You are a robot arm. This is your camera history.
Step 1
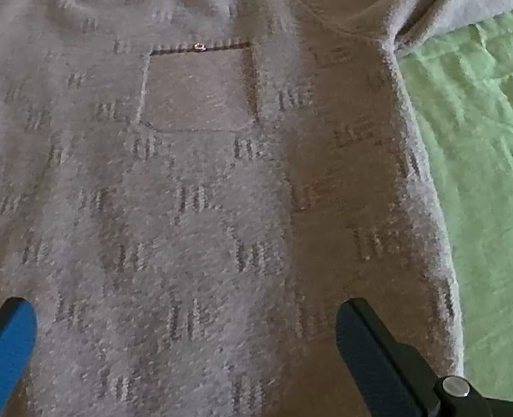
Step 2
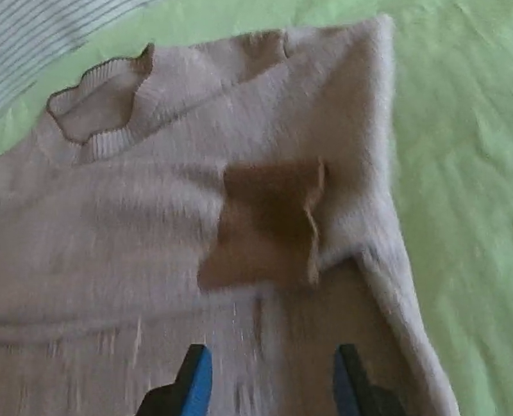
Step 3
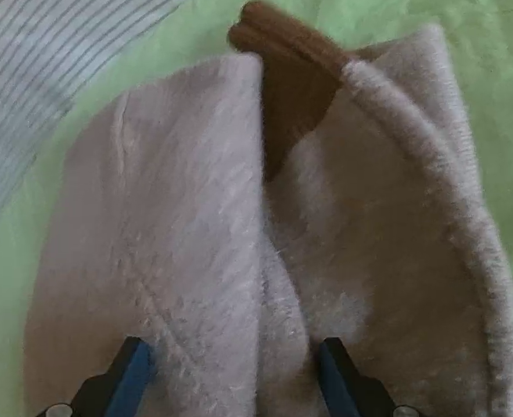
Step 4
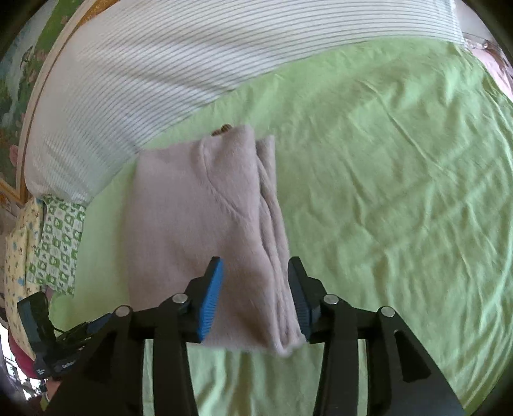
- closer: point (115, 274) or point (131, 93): Point (131, 93)
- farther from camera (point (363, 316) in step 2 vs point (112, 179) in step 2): Point (112, 179) in step 2
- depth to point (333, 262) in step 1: 186 millimetres
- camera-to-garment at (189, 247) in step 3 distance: 132 millimetres
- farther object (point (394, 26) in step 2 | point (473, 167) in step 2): Point (394, 26) in step 2
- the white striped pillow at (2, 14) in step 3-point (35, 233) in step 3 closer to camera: The white striped pillow at (2, 14) in step 3
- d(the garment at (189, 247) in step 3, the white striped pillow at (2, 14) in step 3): 256 millimetres
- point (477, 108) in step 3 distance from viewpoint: 156 millimetres
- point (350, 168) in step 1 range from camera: 209 millimetres
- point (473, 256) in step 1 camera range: 192 millimetres
